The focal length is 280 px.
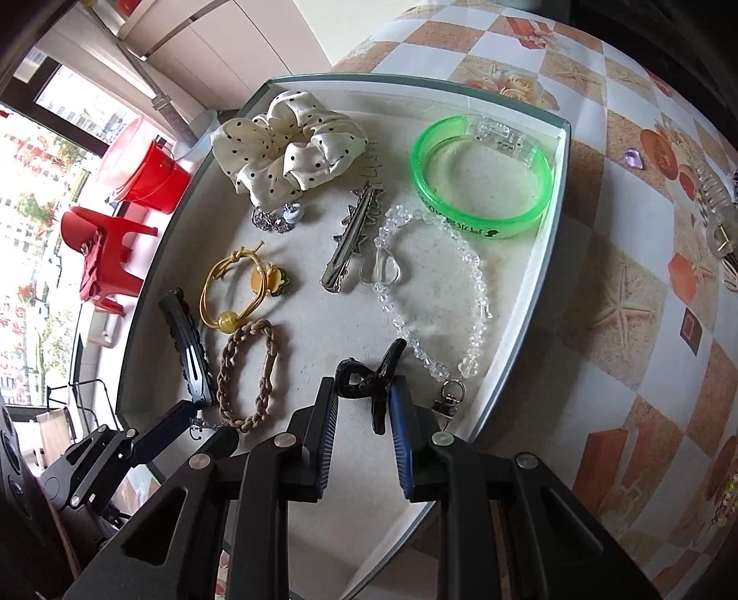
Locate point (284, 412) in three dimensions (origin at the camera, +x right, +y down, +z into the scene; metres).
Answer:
(-0.041, 0.053, 0.142)

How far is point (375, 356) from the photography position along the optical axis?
133 millimetres

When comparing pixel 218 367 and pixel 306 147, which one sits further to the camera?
pixel 218 367

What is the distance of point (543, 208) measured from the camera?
0.109 metres

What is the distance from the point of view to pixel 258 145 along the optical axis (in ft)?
0.455

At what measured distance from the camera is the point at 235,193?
0.176m

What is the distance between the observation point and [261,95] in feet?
0.512

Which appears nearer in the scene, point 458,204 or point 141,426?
point 458,204

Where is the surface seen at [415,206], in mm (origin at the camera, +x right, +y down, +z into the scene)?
(28, -56, 137)

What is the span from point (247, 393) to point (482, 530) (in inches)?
5.51

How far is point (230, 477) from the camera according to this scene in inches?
2.52

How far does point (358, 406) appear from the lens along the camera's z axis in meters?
0.132

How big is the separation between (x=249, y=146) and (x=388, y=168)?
0.082 m

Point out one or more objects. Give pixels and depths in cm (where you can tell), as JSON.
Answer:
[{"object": "patterned tablecloth", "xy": [637, 314]}, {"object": "purple bead", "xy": [634, 159]}, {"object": "yellow hair tie", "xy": [235, 286]}, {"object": "braided tan tie", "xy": [249, 374]}, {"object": "green bangle", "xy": [485, 180]}, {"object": "black snap clip", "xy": [187, 346], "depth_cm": 16.0}]

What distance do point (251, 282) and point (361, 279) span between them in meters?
0.064

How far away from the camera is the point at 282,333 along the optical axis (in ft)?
0.486

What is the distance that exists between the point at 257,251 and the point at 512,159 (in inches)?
6.28

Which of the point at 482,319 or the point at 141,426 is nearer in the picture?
the point at 482,319
